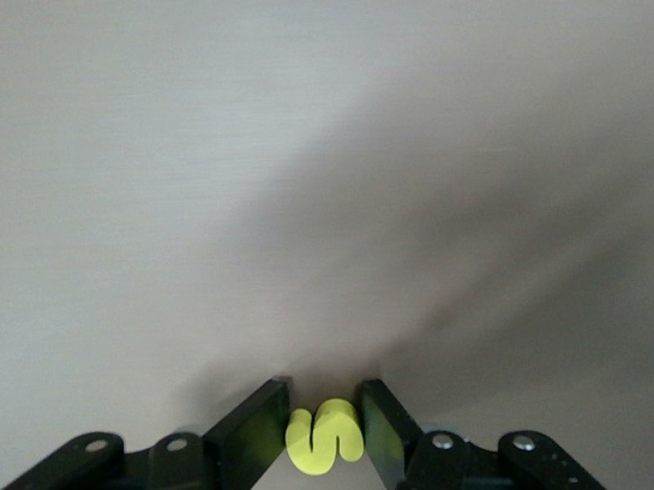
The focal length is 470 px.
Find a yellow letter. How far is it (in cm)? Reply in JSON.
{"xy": [310, 446], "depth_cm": 14.0}
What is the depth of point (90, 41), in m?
0.139
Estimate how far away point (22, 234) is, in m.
0.148
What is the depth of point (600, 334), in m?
0.144
